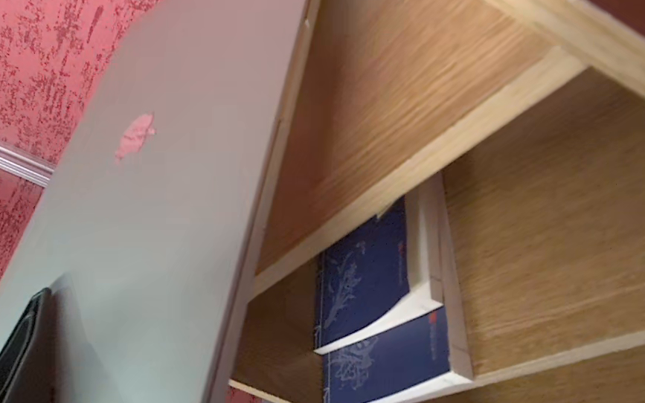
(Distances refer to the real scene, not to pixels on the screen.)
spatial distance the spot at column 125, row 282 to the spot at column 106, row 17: 498 millimetres
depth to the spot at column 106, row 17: 582 millimetres
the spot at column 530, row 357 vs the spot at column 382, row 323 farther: The spot at column 382, row 323
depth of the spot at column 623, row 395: 447 millimetres
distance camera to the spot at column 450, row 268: 382 millimetres
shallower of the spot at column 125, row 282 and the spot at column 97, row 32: The spot at column 125, row 282
